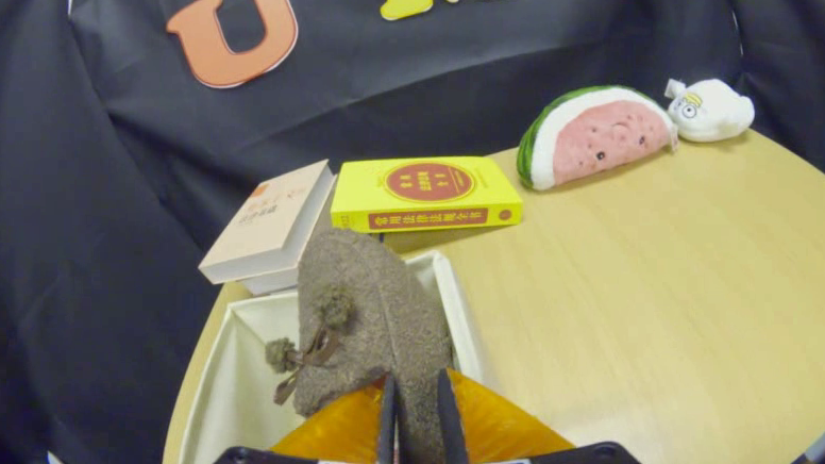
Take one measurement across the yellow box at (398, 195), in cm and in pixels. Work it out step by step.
True size ≈ 26.2 cm
Edges: (333, 198), (516, 190)
Size in the image = √((516 - 333)² + (198 - 190)²) = 183 px
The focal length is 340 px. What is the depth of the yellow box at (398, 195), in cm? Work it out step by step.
Depth = focal length × true size / size in the image = 340 × 26.2 / 183 = 48.7 cm
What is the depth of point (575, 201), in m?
0.49
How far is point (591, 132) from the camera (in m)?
0.47
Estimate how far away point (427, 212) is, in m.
0.45
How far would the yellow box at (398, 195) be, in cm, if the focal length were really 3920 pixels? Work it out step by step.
Depth = focal length × true size / size in the image = 3920 × 26.2 / 183 = 561.2 cm
